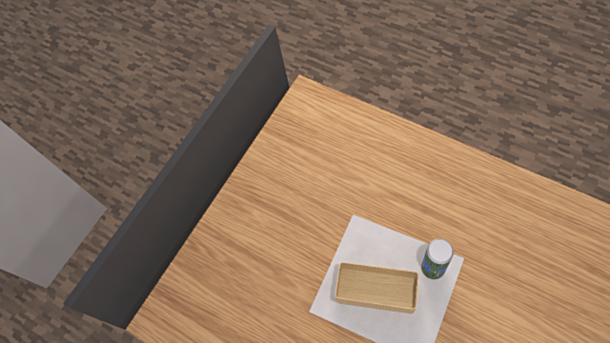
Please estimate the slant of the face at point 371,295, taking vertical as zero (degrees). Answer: 90°
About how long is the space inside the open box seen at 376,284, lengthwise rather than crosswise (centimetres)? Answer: 16.8 cm
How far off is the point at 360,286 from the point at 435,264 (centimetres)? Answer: 19.2 cm
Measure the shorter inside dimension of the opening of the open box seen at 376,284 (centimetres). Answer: 7.7 cm
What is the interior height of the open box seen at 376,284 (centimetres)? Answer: 5.0 cm
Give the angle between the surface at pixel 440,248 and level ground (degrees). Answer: 0°
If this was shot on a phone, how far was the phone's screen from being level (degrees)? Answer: 26°
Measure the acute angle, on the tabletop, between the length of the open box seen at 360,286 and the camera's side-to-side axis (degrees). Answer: 9°
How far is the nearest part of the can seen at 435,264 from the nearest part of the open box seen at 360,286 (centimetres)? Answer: 1.9 cm
